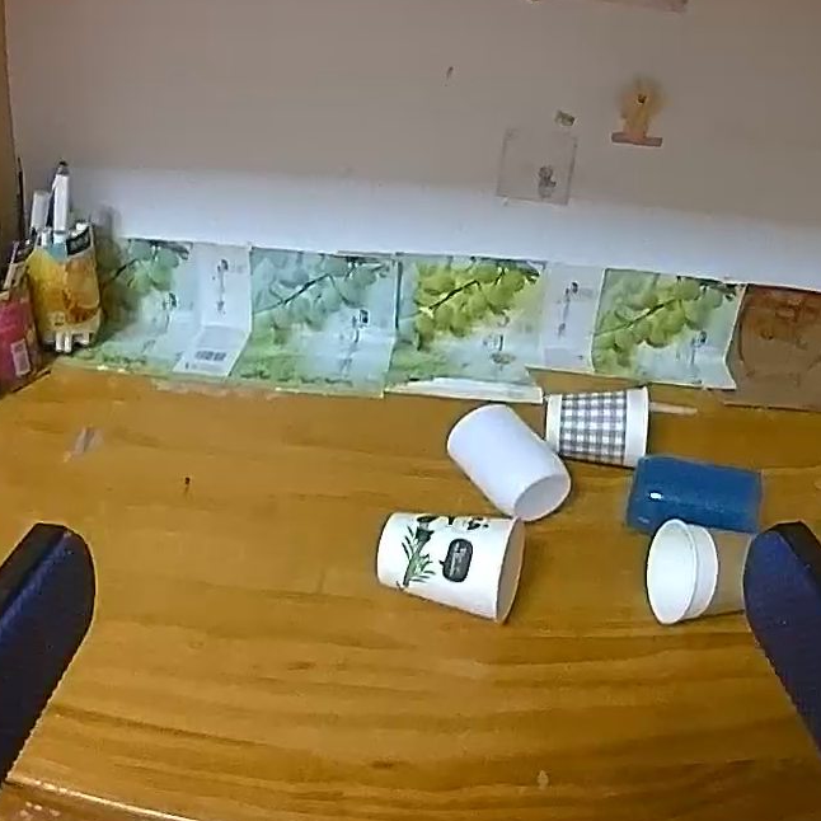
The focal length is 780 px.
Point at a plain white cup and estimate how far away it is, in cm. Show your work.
Position in the image: (506, 461)
Edges: (462, 416), (556, 510)
Size in the image = sqrt((556 - 462)^2 + (510 - 416)^2) = 133 px
Real size ≈ 10.4 cm
Distance = focal length * real size / size in the image = 780 * 10.4 / 133 = 61.0 cm
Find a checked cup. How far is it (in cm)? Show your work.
Position in the image: (597, 426)
Edges: (544, 424), (649, 428)
Size in the image = sqrt((649 - 544)^2 + (428 - 424)^2) = 105 px
Real size ≈ 8.7 cm
Distance = focal length * real size / size in the image = 780 * 8.7 / 105 = 64.6 cm
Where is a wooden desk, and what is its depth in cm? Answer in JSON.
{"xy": [284, 678], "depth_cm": 44.0}
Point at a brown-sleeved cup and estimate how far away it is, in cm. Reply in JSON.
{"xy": [684, 572], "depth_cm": 47.2}
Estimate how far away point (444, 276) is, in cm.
79.1
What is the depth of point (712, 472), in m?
0.556
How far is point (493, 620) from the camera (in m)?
0.491
